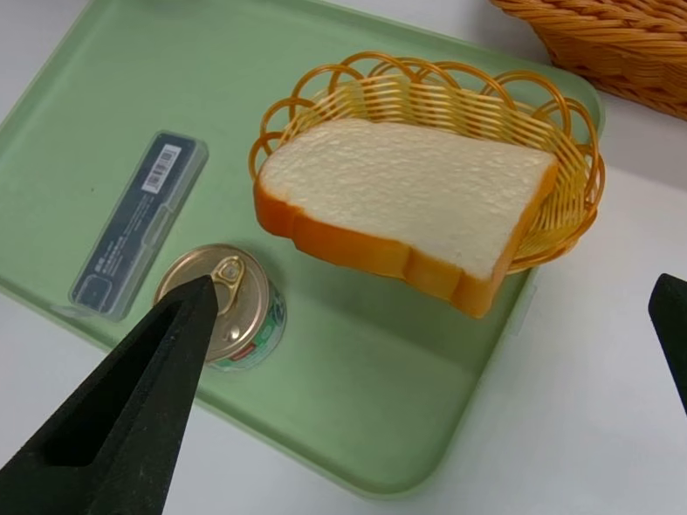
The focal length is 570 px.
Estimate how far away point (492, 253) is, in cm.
23.0
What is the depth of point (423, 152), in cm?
28.7
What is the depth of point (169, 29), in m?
0.414
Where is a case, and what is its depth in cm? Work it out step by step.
Position in the image: (138, 222)
Edge pixels: (87, 315), (193, 139)
Size in the image = √((193 − 87)² + (315 − 139)²) = 205 px
True size ≈ 12.8 cm
Distance from the camera = focal length × true size / size in the image = 570 × 12.8 / 205 = 35.6 cm
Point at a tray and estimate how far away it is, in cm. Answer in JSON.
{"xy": [343, 410], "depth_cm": 30.7}
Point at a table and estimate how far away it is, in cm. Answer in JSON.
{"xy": [605, 489], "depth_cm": 27.4}
